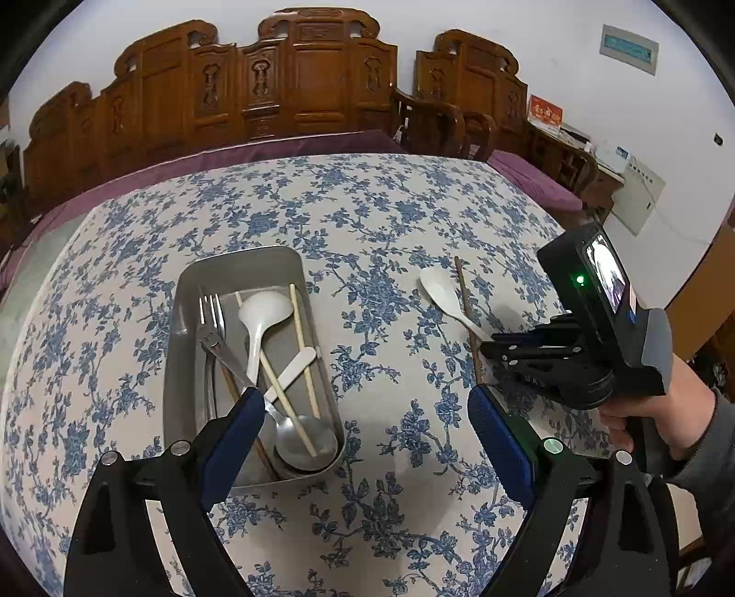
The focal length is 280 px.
Give the 3D distance separating pixel (364, 444) and the tablecloth @ (391, 221).
314 mm
Which is the more faraway one, the white ladle @ (264, 312) or pixel (391, 525)?
the white ladle @ (264, 312)
How far away from the viewer does the fork @ (212, 317) sit?
249 mm
Kindly provide the distance between the white ladle @ (264, 312) and the purple cushion @ (533, 179).
1180 mm
How far apart, point to point, are pixel (341, 490) and the grey metal tray @ (184, 294)?
219 mm
Is the purple cushion @ (533, 179) further away from the camera than pixel (253, 368)? Yes or no?
yes
closest to cam between the tablecloth @ (391, 221) and the metal spoon @ (324, 438)?
the metal spoon
Depth of pixel (364, 444) from the viewer?
205 mm
